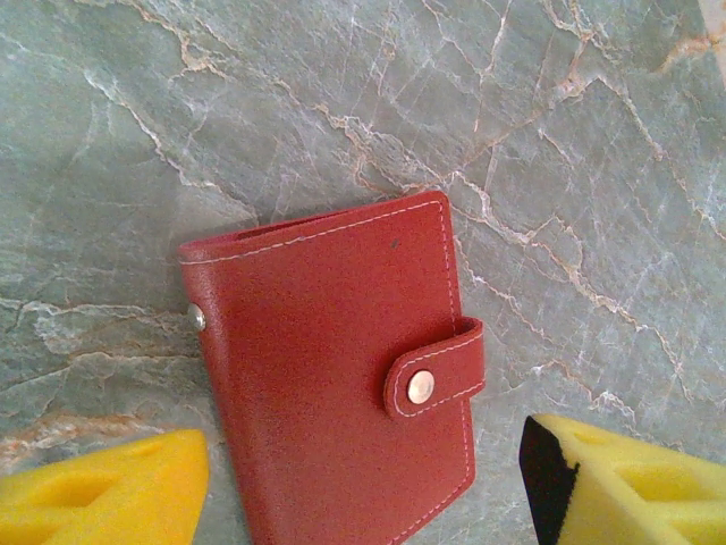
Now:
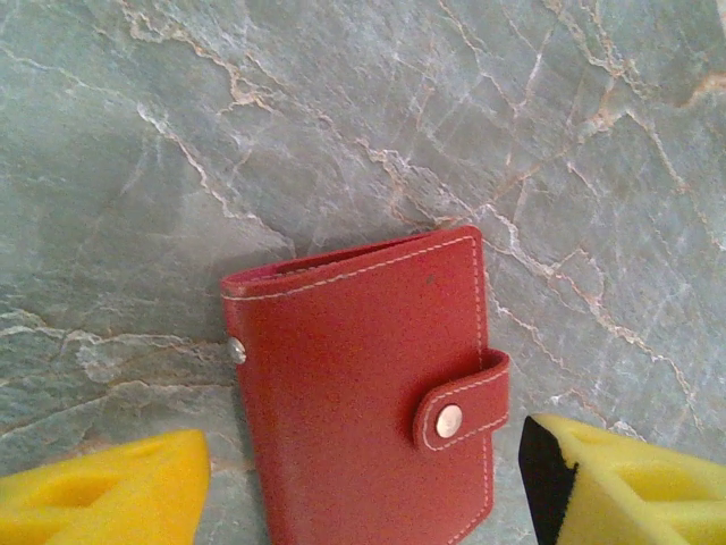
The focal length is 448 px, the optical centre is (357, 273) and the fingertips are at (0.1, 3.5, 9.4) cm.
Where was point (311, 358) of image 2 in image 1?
[276, 323]
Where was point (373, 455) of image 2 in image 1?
[345, 422]
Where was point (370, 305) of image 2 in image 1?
[335, 269]
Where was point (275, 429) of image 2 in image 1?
[242, 398]
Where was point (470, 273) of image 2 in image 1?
[438, 238]
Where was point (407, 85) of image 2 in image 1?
[366, 50]
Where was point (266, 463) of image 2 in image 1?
[235, 434]
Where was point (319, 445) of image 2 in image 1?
[289, 413]
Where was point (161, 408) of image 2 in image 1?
[126, 379]
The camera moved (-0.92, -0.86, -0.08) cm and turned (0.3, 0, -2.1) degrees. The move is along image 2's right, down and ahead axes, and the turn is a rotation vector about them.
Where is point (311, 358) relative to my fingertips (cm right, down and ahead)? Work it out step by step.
Same point in image 1: (276, 323)
Lens distortion: small
Corrected for the turn = (276, 323) rotated by (-0.3, 0, 2.1) degrees = (274, 322)
Shift in x = 274 − 311 = -37 px
Pixels from centre = 274 − 357 = -83 px
Depth = (focal length × move right − pixels from centre × move ahead) / shift = (448 × (-0.92) − (-83) × (-0.08)) / (-37) = (-412.16 − 6.64) / (-37) = -418.8 / (-37) = 11.3 cm
Right of the camera = (x − centre x) × depth / focal length = (311 − 357) × 11.3 / 448 = -1.2 cm
Down from the camera = (y − centre y) × depth / focal length = (358 − 273) × 11.3 / 448 = 2.1 cm
From the fingertips = (right, down, depth) − fingertips = (-1.2, 2.1, 11.3) − (0.1, 3.5, 9.4) = (-1.3, -1.4, 1.9) cm
If I closed now, would that point be between the fingertips? no
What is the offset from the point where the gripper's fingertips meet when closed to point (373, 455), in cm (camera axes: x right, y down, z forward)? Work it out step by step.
Same point in image 1: (345, 422)
Lens distortion: small
Corrected for the turn = (345, 422) rotated by (-0.3, 0, 2.1) degrees = (339, 424)
Shift in x = 339 − 373 = -34 px
Pixels from centre = 339 − 357 = -18 px
Depth = (focal length × move right − pixels from centre × move ahead) / shift = (448 × (-0.92) − (-18) × (-0.08)) / (-34) = (-412.16 − 1.44) / (-34) = -413.6 / (-34) = 12.2 cm
Right of the camera = (x − centre x) × depth / focal length = (373 − 357) × 12.2 / 448 = 0.4 cm
Down from the camera = (y − centre y) × depth / focal length = (455 − 273) × 12.2 / 448 = 5.0 cm
From the fingertips = (right, down, depth) − fingertips = (0.4, 5.0, 12.2) − (0.1, 3.5, 9.4) = (0.3, 1.5, 2.8) cm
If I closed now, would that point be between the fingertips? no
